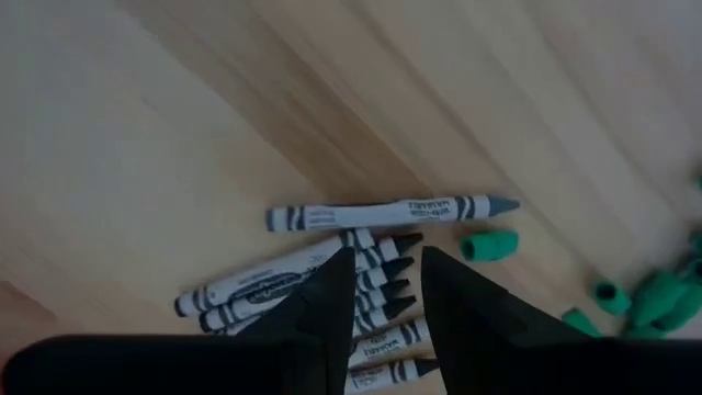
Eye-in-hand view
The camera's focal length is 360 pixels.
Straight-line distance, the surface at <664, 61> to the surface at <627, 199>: 4.9 centimetres.
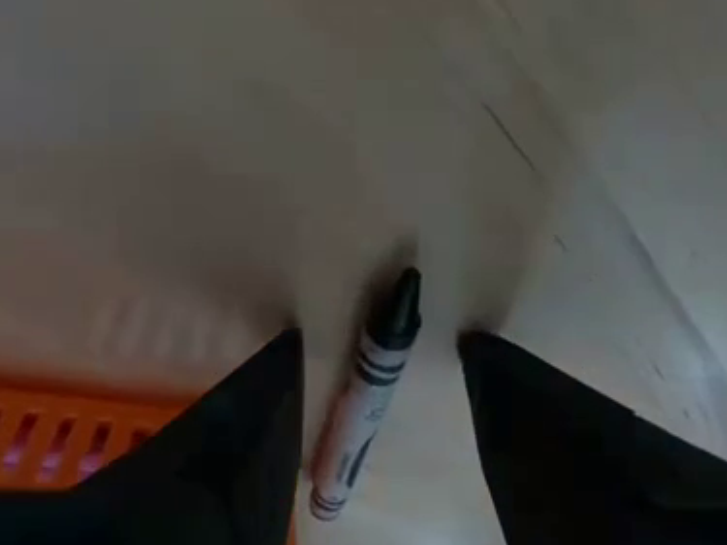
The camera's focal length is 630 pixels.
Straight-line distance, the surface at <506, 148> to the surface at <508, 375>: 3.4 centimetres.
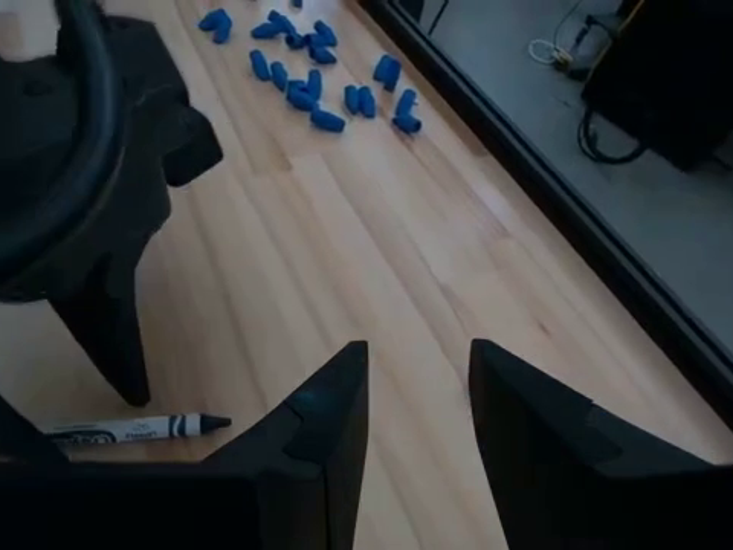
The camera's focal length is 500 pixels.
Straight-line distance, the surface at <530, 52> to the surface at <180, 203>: 264.2 centimetres.
